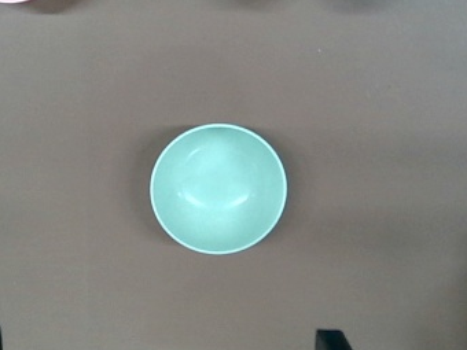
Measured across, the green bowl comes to 13.6 cm.
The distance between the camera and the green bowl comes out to 58.1 cm.
